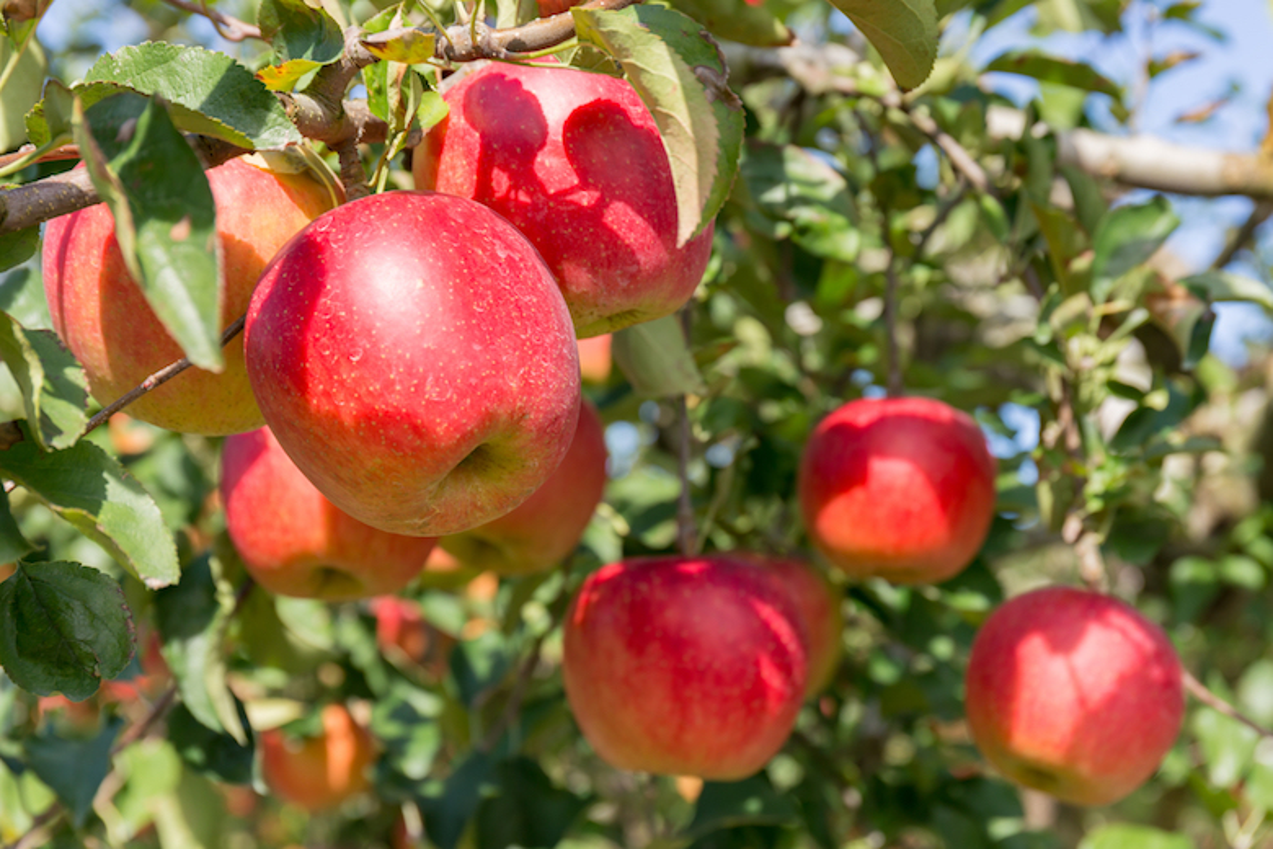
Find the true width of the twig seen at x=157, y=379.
0.4cm
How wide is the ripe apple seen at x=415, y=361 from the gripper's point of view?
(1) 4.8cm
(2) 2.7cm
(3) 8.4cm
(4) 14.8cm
3
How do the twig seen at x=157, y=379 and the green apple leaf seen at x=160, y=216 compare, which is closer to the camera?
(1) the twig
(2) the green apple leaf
2
